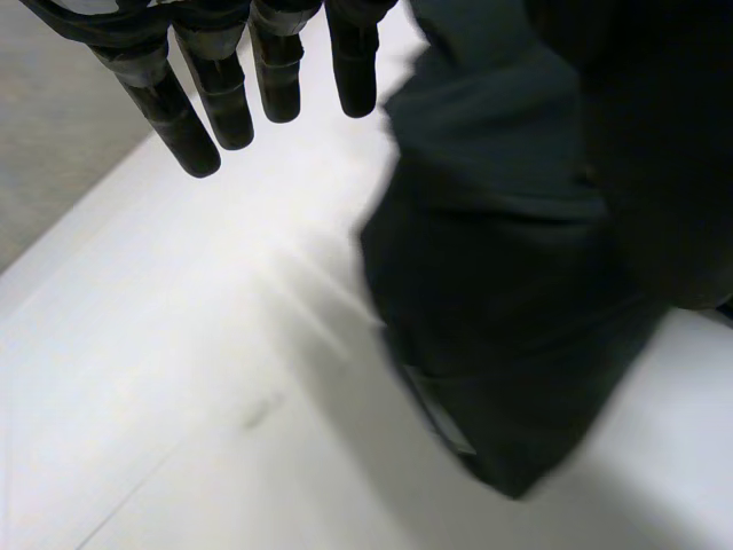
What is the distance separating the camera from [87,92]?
608 millimetres

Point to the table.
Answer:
(172, 378)

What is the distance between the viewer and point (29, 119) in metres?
0.59

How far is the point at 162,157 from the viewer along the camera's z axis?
643 mm

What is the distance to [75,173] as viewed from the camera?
64.2 cm

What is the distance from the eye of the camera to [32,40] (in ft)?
1.83

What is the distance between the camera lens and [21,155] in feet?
1.97

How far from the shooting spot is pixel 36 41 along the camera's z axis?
1.833 feet
